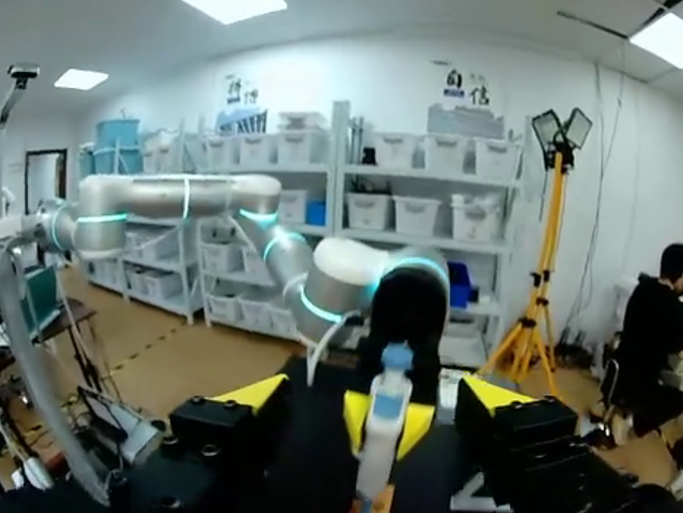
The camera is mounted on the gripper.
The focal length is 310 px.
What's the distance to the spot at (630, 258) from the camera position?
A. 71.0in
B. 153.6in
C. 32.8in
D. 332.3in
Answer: A
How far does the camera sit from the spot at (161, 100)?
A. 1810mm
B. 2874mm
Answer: B
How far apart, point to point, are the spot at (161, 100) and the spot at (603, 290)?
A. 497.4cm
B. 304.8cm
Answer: A
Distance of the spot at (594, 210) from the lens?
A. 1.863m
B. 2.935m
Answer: A
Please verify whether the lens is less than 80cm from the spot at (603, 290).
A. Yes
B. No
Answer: B
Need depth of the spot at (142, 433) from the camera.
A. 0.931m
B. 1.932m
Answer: A
